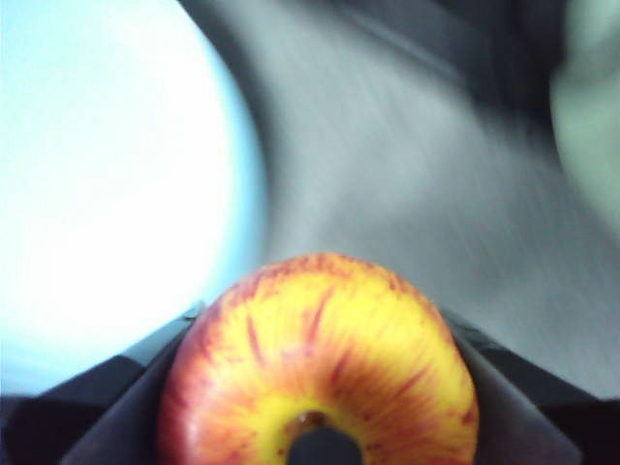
Along the viewing direction, how far away is the apple located at column 320, row 363, in cm? Roughly is fine. Reply in plain English.
8 centimeters or so.
Estimate depth: the spot at pixel column 389, row 282. Report lengths in cm. Roughly is fine. Reply in plain English.
About 9 centimeters from the camera.
How far is it from the apple located at column 320, row 363 over to the pale green plate located at column 591, row 108, in cm? Roughly is fine. Reply in plain English.
My estimate is 15 centimeters.
Estimate the distance from the camera to the pale green plate located at column 591, row 108. Report lengths in cm. Roughly is fine. Reply in plain English.
Somewhere near 17 centimeters.
